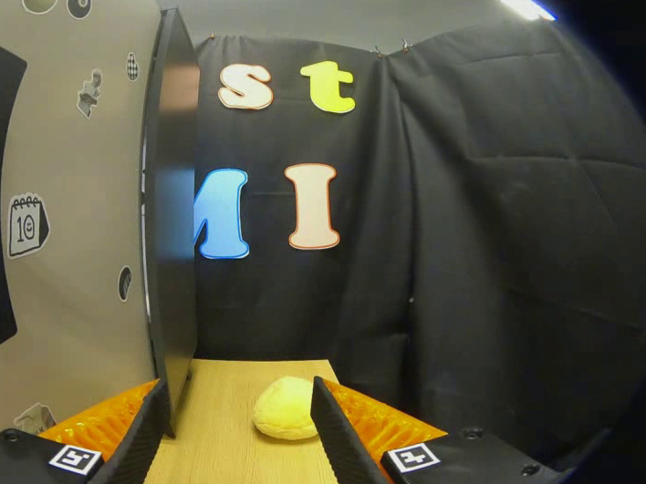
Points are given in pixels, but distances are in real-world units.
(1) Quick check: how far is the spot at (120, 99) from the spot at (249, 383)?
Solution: 71.2 cm.
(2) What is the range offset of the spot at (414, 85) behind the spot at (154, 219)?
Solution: 54.3 cm.
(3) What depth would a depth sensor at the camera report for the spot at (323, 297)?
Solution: 88.0 cm.
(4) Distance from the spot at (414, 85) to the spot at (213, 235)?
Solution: 89.5 cm.
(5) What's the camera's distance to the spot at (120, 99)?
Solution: 22.6 cm.
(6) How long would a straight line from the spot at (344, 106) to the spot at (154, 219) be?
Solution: 82.0 cm.
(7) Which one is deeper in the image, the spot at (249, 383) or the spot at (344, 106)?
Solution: The spot at (344, 106).
